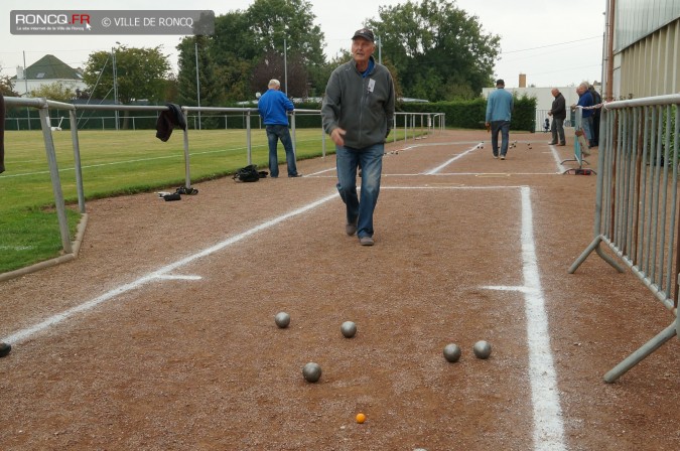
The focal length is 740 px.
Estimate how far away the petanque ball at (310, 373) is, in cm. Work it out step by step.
Edge pixels: (311, 361), (311, 383)
Real size ≈ 11.4 cm
Size in the image = 383 - 361 = 22 px
Depth = focal length · real size / size in the image = 740 · 11.4 / 22 = 383.5 cm
